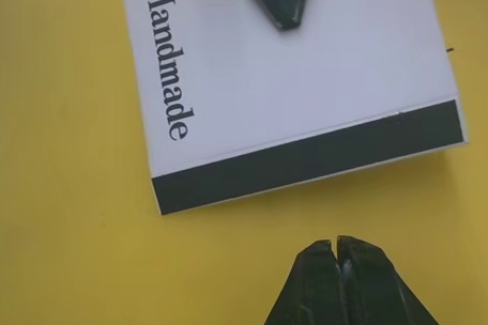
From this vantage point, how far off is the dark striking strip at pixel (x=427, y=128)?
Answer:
About 10.7 centimeters.
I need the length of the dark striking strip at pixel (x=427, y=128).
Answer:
Best guess, 8.3 centimeters.
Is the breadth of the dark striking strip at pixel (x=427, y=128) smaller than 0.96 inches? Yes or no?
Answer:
Yes
